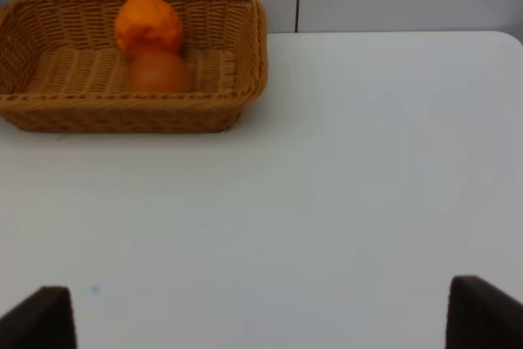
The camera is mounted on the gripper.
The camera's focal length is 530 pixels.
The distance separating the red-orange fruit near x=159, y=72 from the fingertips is 17 inches.
